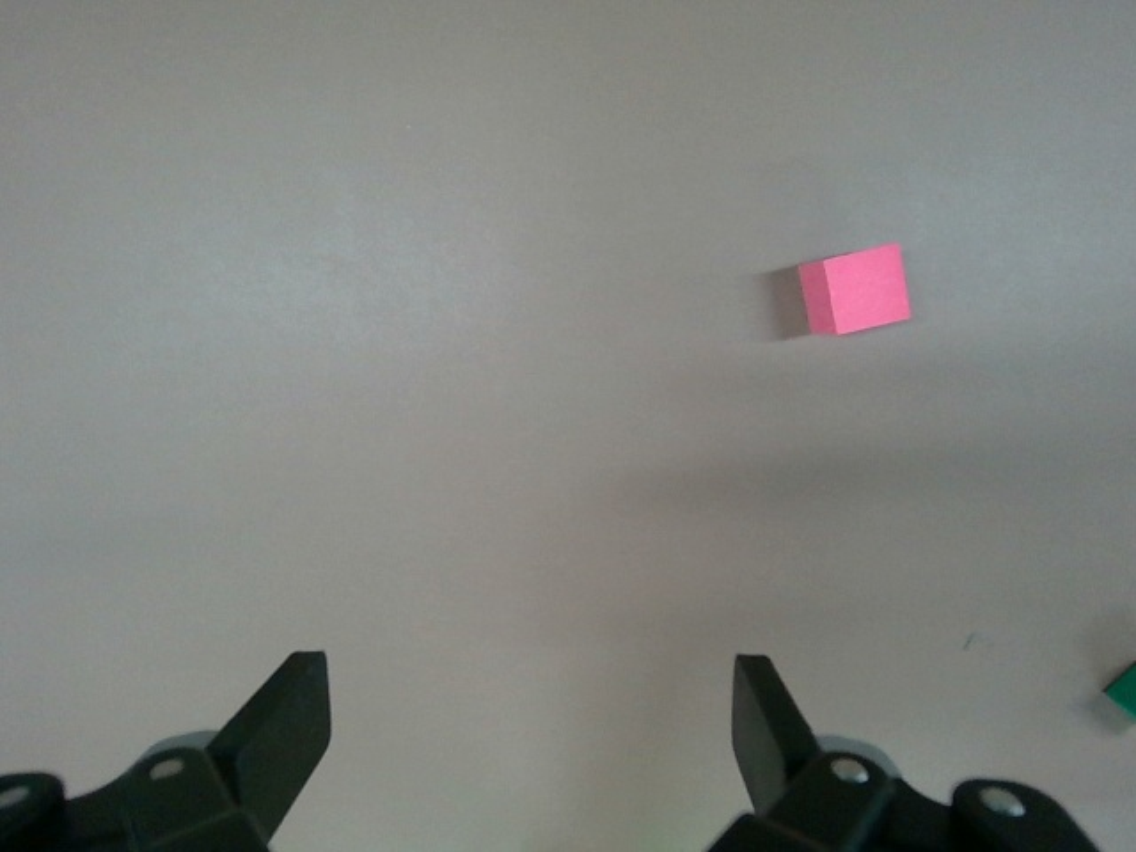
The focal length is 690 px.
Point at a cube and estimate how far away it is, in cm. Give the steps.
Position in the image: (854, 291)
Endpoints: (847, 255), (864, 329)
Size in the image = sqrt((864 - 847)**2 + (329 - 255)**2) = 76 px
Physical size ~ 5.8 cm
Distance = focal length * physical size / size in the image = 690 * 5.8 / 76 = 52.7 cm
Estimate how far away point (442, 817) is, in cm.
67.2
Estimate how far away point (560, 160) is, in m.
0.56
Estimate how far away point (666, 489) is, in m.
0.61
